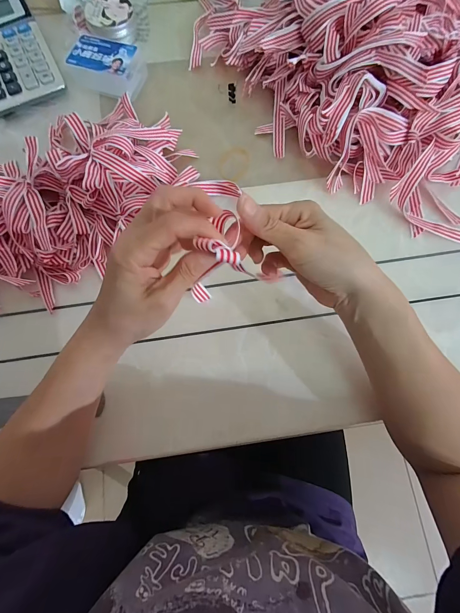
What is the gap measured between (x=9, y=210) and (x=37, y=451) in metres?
0.233

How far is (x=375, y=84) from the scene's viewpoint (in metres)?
0.332

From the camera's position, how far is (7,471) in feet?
0.705

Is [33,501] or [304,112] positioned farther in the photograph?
[304,112]

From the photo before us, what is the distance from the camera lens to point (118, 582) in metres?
0.216

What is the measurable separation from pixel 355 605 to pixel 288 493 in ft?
0.746

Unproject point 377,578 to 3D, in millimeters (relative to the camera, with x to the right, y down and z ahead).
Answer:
(120, 221, 238)

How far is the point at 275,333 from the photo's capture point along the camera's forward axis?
1.033 feet

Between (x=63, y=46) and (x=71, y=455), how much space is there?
0.515 meters

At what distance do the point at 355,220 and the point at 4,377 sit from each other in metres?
0.425

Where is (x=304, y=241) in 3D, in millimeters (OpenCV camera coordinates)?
(52, -45, 204)

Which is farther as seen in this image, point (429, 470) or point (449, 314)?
point (449, 314)

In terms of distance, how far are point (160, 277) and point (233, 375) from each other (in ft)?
0.478

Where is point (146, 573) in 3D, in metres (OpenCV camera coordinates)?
(-0.067, 0.213, 0.234)

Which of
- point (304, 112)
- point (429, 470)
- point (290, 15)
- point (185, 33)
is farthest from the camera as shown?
point (185, 33)

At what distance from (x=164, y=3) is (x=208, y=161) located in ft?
0.947

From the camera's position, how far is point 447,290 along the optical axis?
0.329 m

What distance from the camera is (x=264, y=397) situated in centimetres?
29.5

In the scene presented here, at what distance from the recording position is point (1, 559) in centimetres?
18.9

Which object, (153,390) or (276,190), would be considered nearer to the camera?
(153,390)

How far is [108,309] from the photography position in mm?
200

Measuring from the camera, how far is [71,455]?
241mm

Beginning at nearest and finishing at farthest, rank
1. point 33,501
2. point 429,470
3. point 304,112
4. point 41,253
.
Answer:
point 33,501, point 429,470, point 41,253, point 304,112
